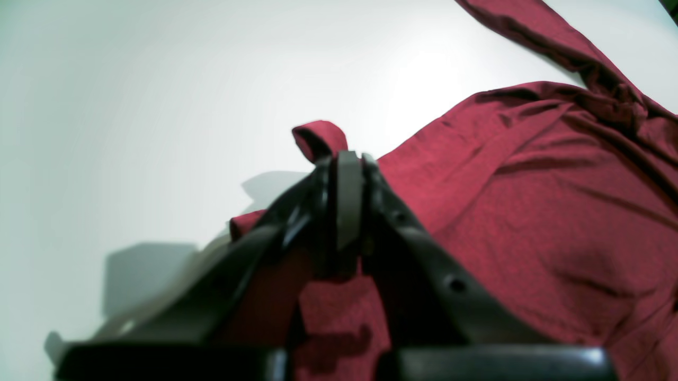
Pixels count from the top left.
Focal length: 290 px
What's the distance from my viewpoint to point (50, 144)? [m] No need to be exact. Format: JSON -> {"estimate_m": 0.18}
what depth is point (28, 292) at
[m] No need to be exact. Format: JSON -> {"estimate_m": 0.14}
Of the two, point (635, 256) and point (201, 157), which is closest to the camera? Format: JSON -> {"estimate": "point (201, 157)"}
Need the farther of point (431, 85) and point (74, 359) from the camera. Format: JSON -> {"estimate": "point (431, 85)"}
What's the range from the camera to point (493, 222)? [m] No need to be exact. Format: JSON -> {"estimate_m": 0.21}
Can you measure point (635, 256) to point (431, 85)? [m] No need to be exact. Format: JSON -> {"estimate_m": 0.23}
